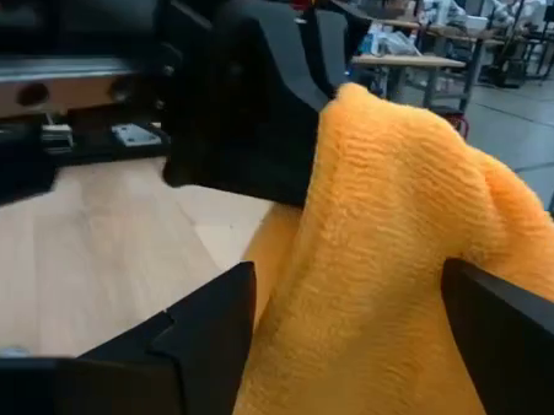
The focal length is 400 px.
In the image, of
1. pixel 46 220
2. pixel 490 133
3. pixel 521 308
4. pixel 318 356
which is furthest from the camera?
pixel 490 133

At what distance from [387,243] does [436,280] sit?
0.02 meters

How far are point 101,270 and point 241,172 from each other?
277mm

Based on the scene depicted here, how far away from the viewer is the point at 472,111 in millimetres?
4357

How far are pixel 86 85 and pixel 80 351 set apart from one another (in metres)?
0.23

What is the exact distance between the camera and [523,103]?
4.81 m

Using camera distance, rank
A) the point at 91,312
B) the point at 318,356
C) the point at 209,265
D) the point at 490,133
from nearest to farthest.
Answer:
1. the point at 318,356
2. the point at 91,312
3. the point at 209,265
4. the point at 490,133

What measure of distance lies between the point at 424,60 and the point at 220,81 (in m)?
3.01

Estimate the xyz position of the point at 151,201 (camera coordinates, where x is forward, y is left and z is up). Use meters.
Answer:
(0.472, 0.143, 0.006)

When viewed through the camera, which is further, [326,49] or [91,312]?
[91,312]

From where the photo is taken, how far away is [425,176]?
9.4 cm

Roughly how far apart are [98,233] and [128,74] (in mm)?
334

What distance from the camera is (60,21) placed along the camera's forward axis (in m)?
0.10

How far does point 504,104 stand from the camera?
4.71 meters

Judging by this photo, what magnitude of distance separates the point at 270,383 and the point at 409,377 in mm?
37

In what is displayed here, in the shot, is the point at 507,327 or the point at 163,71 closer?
the point at 507,327

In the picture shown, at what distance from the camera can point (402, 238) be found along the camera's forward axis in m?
0.10

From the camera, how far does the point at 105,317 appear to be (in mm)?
306

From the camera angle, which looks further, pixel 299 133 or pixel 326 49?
pixel 326 49

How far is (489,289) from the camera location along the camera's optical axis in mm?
81

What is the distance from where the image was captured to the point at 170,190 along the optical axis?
498 millimetres

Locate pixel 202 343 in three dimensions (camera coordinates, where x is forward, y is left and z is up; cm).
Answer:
(6.9, 1.3, -2.3)

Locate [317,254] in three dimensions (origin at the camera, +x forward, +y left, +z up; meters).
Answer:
(0.098, -0.010, -0.012)
